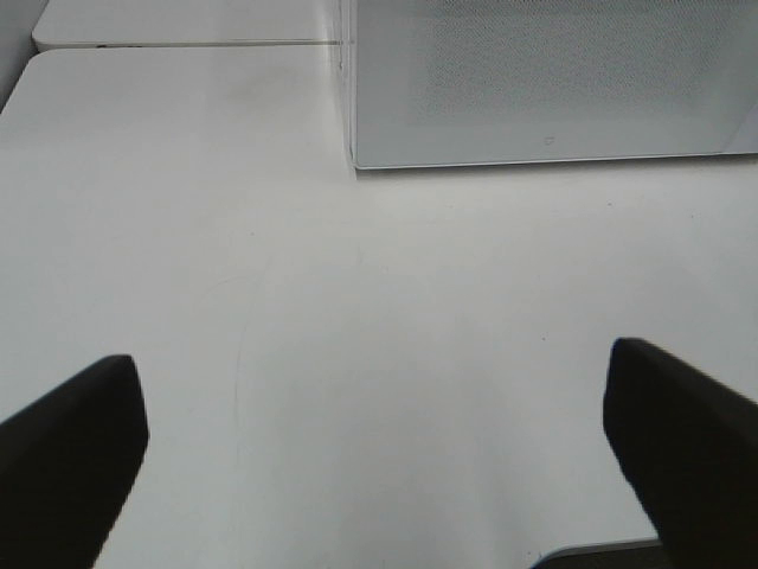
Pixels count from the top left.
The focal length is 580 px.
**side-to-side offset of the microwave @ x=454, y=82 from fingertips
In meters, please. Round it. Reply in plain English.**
Roughly 0.07 m right for the microwave.

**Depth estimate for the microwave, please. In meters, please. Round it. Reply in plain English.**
Somewhere near 0.48 m.

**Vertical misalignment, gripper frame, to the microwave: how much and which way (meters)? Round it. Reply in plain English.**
Moving 0.04 m up aligns it.

